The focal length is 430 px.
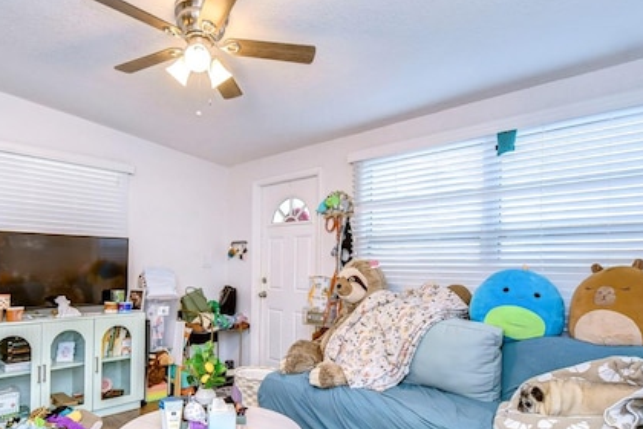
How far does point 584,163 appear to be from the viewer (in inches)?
109

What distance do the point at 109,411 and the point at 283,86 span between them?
2797mm

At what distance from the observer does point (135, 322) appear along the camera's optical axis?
11.0 feet

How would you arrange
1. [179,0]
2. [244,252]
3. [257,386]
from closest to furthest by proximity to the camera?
[179,0] → [257,386] → [244,252]

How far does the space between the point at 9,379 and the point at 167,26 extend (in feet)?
8.85

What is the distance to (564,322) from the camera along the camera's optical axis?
8.58ft

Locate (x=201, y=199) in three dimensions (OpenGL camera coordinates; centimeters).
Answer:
(-131, 15, -452)

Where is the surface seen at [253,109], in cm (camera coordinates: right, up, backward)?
(-54, 80, -334)

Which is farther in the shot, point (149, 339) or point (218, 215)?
point (218, 215)

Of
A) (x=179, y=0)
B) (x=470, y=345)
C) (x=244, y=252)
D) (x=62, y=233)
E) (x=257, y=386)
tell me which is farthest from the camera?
(x=244, y=252)

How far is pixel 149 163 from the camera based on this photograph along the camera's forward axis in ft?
13.3

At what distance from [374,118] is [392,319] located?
155cm

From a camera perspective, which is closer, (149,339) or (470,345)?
(470,345)

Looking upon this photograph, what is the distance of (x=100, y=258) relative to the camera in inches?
131

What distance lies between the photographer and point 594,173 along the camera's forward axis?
9.00 feet

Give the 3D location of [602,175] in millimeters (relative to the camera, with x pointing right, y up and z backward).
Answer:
(1553, 205, -2718)

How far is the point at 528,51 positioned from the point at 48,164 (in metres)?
3.44

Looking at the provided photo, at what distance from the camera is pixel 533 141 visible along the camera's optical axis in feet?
9.69

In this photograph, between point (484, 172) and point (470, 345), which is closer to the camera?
point (470, 345)

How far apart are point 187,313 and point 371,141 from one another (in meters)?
2.31

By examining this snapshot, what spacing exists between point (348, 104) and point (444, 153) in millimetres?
783

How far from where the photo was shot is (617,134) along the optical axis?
8.89ft

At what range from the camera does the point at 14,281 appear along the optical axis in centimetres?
280
